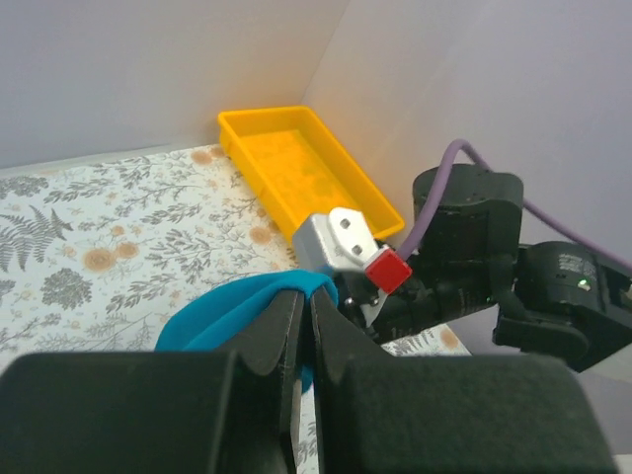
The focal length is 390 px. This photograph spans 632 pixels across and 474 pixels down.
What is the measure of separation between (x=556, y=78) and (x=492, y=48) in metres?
0.109

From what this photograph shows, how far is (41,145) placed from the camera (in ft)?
1.943

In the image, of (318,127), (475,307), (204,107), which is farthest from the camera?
(318,127)

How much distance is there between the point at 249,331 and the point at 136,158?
0.685 meters

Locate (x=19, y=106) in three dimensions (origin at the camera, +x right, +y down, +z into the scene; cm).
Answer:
(-39.9, -18.6, 52.8)

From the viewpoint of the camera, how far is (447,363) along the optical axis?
0.108ft

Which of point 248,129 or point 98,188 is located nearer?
point 98,188

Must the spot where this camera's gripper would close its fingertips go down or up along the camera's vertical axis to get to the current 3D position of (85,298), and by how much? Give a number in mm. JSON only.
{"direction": "down", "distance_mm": 60}

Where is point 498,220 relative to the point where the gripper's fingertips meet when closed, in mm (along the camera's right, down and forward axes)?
(121, -31, 93)

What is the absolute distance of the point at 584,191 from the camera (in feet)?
1.898

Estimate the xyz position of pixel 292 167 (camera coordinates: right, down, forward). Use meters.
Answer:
(-0.034, -0.160, 0.849)

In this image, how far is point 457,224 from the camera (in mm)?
247

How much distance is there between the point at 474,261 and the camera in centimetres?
26.5

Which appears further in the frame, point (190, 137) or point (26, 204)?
point (190, 137)

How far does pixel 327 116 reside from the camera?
2.889 ft

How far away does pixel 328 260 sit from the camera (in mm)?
214

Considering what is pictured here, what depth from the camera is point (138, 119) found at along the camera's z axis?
669 mm

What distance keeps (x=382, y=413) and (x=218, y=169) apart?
2.491ft

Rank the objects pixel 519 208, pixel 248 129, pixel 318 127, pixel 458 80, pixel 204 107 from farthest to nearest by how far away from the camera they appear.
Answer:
pixel 318 127 → pixel 248 129 → pixel 204 107 → pixel 458 80 → pixel 519 208

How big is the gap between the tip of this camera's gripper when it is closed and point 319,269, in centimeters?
7.0

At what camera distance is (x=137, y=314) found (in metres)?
0.530

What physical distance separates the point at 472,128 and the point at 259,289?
64.3 centimetres

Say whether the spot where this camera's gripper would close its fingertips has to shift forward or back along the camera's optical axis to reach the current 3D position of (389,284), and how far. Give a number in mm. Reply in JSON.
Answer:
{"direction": "forward", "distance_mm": 63}

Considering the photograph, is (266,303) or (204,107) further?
(204,107)

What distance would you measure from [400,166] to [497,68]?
24.3 centimetres

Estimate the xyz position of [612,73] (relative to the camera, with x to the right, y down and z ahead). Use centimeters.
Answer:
(41.1, -22.5, 51.7)

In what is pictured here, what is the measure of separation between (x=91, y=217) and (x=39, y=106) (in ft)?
0.558
